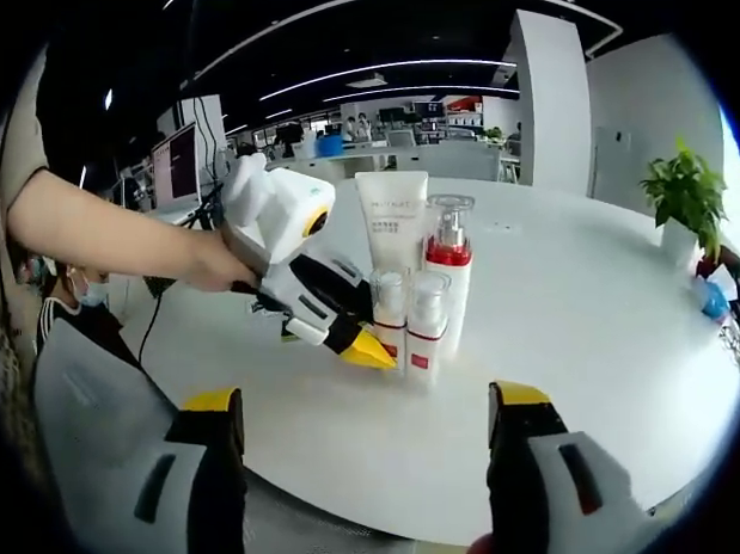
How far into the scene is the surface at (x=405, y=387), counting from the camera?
8.9 in
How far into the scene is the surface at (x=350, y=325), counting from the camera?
7.7 in
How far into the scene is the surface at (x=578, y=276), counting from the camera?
13.1 in
